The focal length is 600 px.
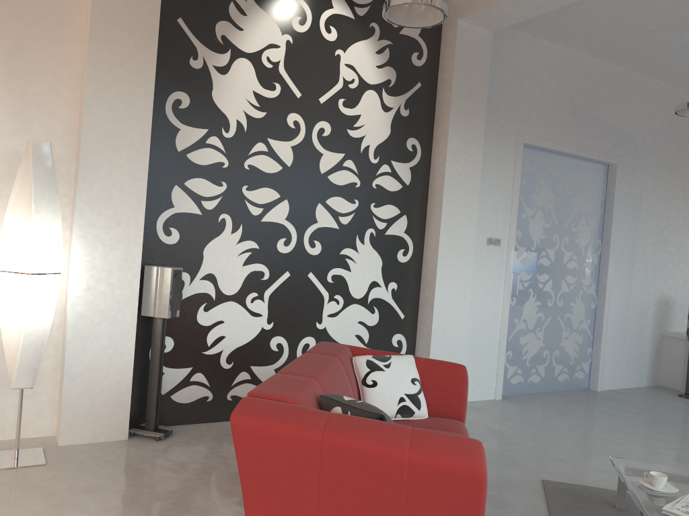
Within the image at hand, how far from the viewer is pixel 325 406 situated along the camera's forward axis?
2.49 m

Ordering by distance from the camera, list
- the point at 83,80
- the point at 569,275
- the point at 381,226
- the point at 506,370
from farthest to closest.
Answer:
the point at 569,275 > the point at 506,370 > the point at 381,226 > the point at 83,80

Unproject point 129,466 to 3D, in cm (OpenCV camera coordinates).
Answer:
(-121, 118, 337)

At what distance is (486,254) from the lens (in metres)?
5.56

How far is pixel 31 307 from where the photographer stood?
10.6 ft

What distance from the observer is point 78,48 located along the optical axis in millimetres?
3706

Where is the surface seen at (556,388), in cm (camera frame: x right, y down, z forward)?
(224, 137, 629)

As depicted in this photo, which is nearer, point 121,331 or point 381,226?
point 121,331

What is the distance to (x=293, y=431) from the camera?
6.91ft

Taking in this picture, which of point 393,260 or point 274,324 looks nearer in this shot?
point 274,324

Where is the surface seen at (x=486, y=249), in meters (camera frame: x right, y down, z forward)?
(1.32, -0.08, 5.55)

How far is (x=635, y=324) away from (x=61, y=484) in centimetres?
605

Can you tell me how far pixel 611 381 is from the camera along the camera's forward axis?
661cm

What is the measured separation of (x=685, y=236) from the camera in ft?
23.6

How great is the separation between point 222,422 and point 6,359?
154cm

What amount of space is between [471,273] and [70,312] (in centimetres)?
320

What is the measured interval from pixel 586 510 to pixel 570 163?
3.93 m

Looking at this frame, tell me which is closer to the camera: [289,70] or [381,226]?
[289,70]

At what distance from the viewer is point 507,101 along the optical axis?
18.3 ft

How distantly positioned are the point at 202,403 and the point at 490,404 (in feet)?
8.75

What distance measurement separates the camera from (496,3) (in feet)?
15.1

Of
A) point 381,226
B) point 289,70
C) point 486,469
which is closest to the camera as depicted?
point 486,469

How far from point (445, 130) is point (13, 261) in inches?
133
